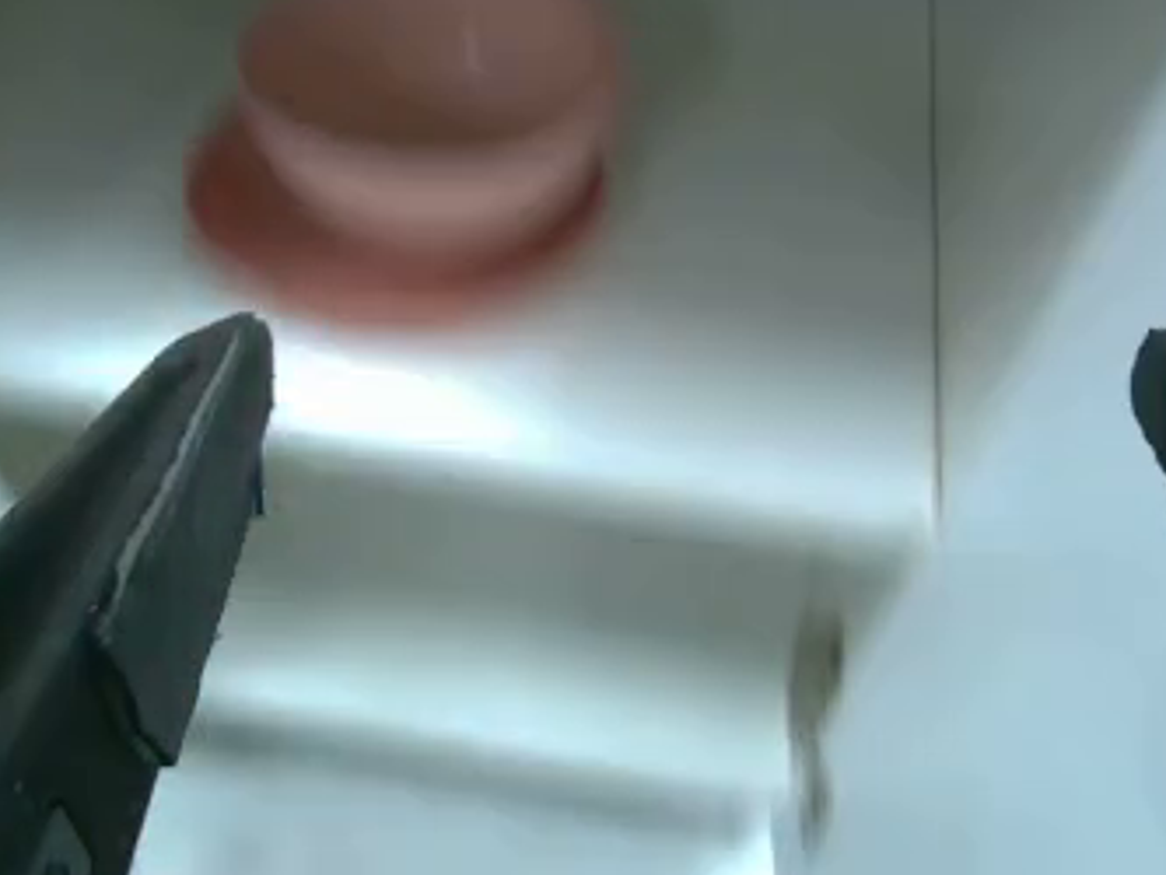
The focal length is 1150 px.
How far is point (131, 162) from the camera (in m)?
0.470
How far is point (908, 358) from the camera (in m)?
0.428
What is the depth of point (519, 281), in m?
0.444
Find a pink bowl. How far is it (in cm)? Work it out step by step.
Position in the image: (432, 54)
Edge pixels: (243, 103), (614, 103)
Span in the image = 614 - 243 = 371 px
Physical span ≈ 14.2 cm
Distance from the camera = focal length × physical span / span in the image = 1150 × 14.2 / 371 = 44.0 cm
